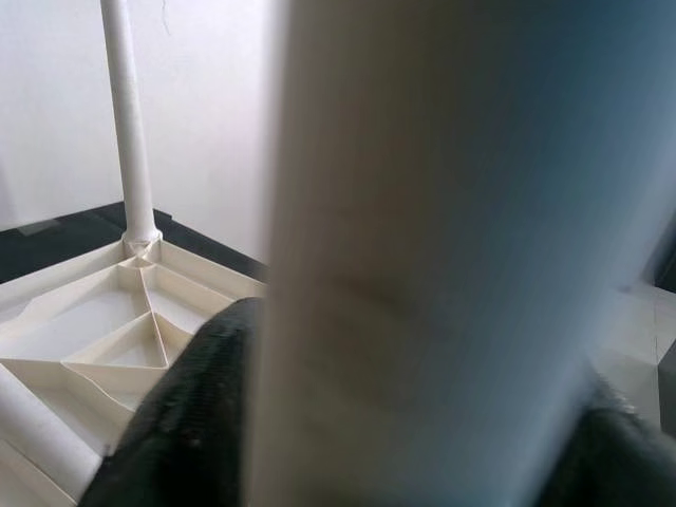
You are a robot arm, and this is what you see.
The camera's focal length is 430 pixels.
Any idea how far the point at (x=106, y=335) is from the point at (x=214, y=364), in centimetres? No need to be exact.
45 cm
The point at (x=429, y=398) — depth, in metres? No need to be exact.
0.07 m
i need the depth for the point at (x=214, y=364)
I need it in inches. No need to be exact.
3 in
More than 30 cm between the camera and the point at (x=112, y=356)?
yes
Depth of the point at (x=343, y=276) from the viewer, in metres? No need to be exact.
0.07 m
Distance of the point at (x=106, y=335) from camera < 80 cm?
yes
